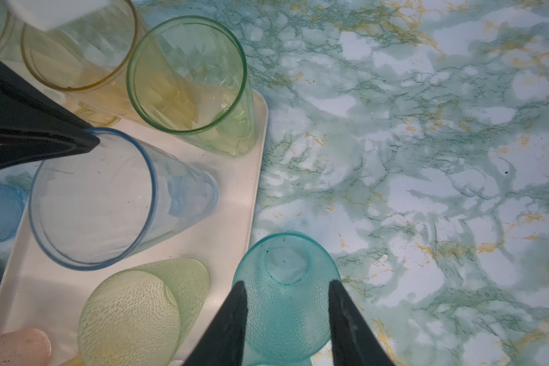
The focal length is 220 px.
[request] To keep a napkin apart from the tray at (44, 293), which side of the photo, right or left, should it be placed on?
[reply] right
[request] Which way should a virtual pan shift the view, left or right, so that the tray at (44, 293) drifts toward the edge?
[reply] right
